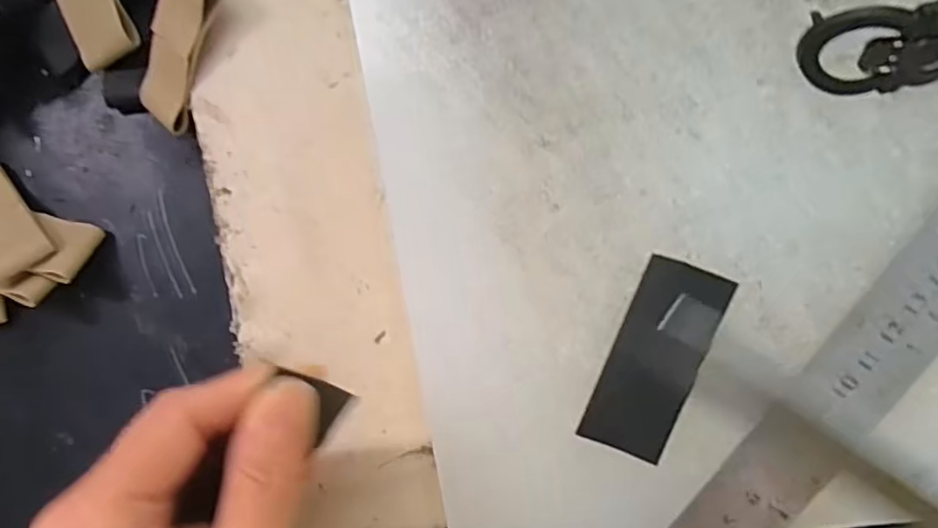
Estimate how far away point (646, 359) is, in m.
0.19
